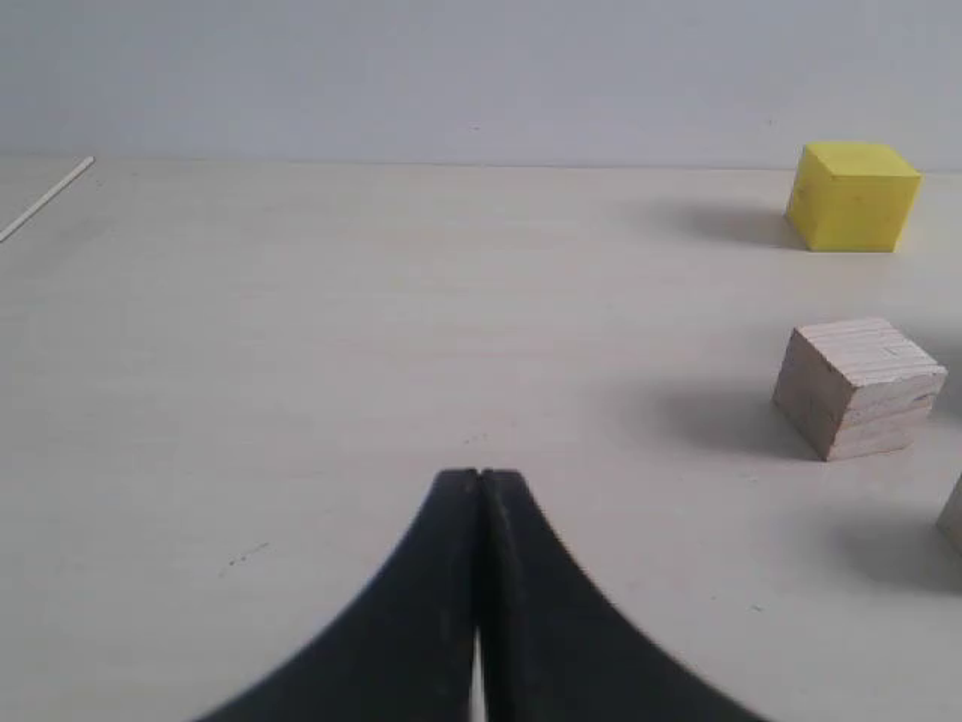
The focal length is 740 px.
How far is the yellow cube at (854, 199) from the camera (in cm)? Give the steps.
Real span ≈ 8.0 cm
Endpoints: (854, 142), (854, 251)
Span in the image = 251 - 142 = 109 px
Distance = focal length · real span / span in the image = 740 · 8.0 / 109 = 54.3 cm
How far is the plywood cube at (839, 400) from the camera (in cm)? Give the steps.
Real span ≈ 7.2 cm
Endpoints: (807, 441), (897, 328)
Span in the image = √((897 - 807)² + (441 - 328)²) = 144 px
Distance = focal length · real span / span in the image = 740 · 7.2 / 144 = 37.0 cm
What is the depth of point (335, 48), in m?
0.610
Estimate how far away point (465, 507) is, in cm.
10.1
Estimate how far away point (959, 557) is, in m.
0.323
